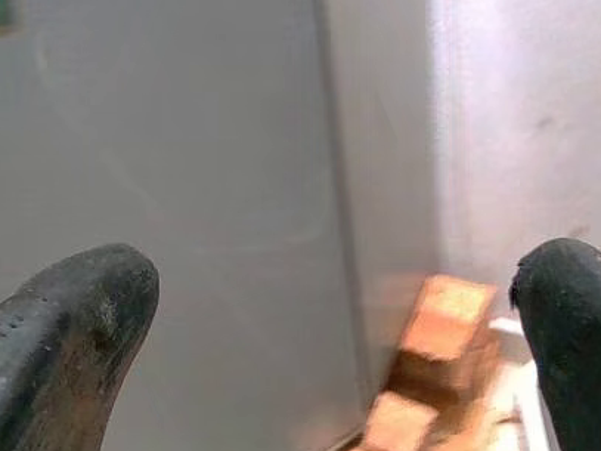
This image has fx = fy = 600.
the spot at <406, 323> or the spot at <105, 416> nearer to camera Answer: spot at <105, 416>
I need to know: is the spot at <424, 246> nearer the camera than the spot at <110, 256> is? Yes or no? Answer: no
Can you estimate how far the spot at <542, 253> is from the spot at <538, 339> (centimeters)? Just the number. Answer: 1.4
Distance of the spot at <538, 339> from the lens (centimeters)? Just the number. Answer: 9.3
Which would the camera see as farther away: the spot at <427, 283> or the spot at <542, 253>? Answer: spot at <427, 283>
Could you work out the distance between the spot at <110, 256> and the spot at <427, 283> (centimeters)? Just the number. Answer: 90.0
